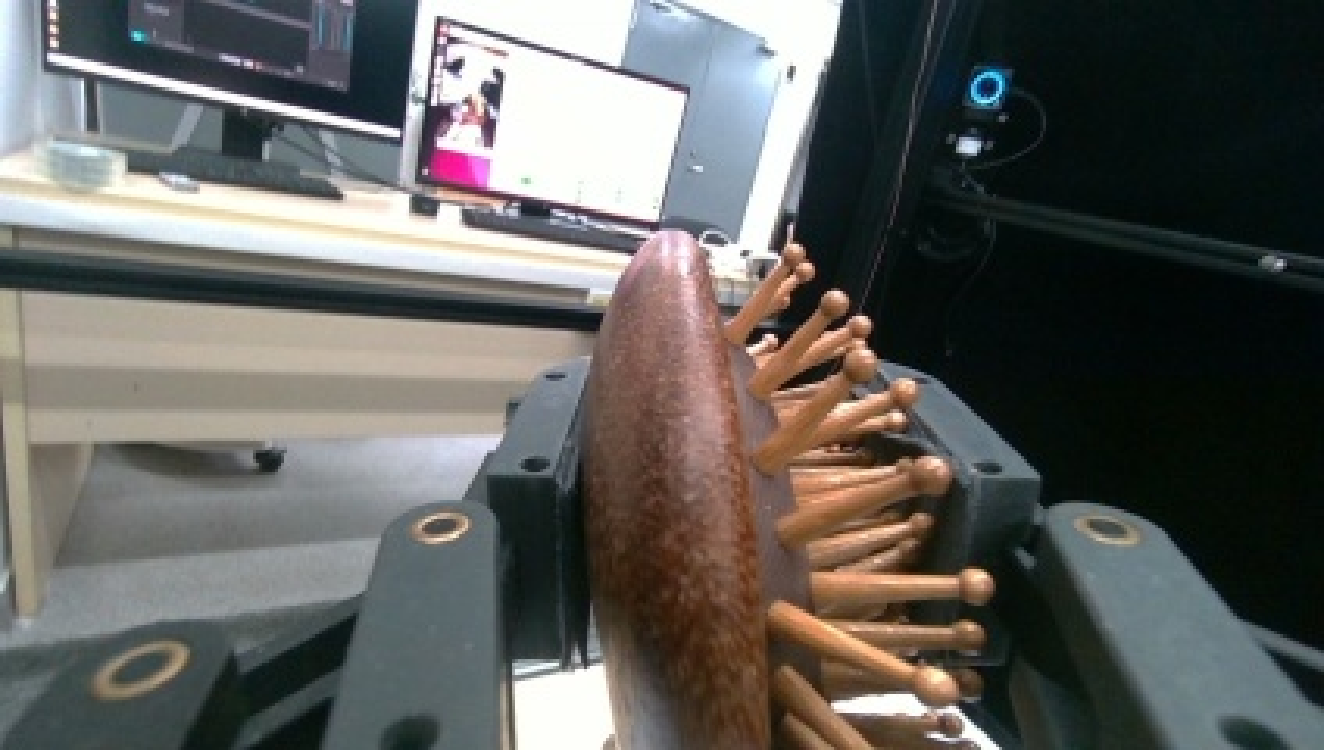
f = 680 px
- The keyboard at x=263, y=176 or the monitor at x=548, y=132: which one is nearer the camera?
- The keyboard
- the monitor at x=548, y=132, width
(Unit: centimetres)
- 36 cm
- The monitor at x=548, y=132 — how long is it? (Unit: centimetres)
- 60 cm
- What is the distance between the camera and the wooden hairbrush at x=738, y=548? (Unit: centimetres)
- 7 cm
